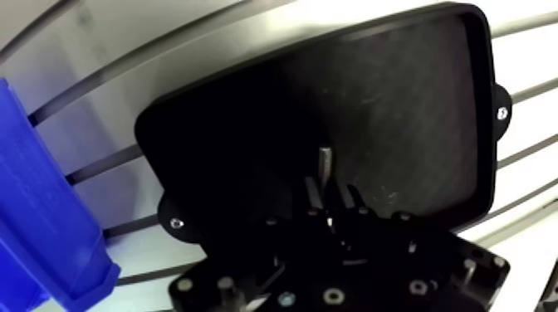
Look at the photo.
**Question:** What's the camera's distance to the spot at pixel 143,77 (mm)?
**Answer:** Around 161 mm.

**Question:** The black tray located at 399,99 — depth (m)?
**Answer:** 0.165 m from the camera.

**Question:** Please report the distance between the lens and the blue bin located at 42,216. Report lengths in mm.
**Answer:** That's 158 mm.

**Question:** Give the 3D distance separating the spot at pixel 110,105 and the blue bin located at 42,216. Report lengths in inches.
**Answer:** 3.2 in

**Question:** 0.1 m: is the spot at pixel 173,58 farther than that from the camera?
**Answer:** yep

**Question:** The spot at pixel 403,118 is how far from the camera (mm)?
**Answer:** About 170 mm.

